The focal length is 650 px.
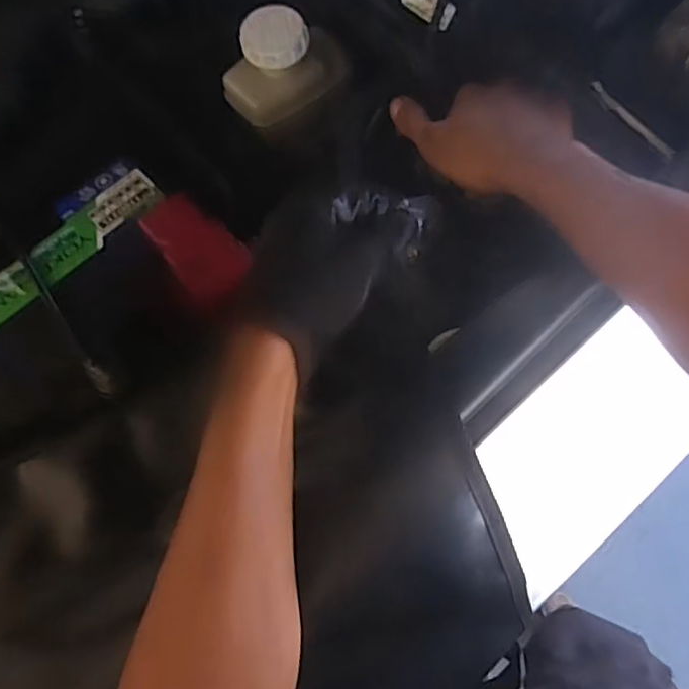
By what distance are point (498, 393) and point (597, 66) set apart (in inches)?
10.87

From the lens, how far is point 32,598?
430mm

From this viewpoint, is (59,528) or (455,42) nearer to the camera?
(59,528)

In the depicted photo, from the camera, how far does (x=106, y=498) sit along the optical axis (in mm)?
466

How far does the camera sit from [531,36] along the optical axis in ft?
1.719

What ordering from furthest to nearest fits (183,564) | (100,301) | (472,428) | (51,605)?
(100,301) → (51,605) → (472,428) → (183,564)

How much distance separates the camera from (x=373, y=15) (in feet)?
1.970

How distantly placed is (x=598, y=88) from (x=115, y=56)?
1.481ft

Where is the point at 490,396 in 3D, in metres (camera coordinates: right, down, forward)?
(0.088, 0.032, 0.381)

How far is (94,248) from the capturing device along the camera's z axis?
605mm

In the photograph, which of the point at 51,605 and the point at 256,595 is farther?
the point at 51,605

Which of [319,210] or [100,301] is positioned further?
[100,301]

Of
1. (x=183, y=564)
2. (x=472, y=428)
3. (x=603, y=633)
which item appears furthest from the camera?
(x=603, y=633)

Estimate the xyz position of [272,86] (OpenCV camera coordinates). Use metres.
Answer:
(-0.060, -0.227, 0.614)

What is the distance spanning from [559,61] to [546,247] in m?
0.161

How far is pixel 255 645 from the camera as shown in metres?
0.333

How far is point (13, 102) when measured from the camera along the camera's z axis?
65.1cm

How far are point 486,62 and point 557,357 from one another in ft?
1.003

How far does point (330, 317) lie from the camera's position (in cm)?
37.7

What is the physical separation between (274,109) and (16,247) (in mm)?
253

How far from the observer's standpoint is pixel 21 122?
2.117ft

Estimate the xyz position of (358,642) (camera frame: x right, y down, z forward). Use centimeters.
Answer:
(1.0, 19.4, 41.0)

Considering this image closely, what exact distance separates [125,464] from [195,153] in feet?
0.849
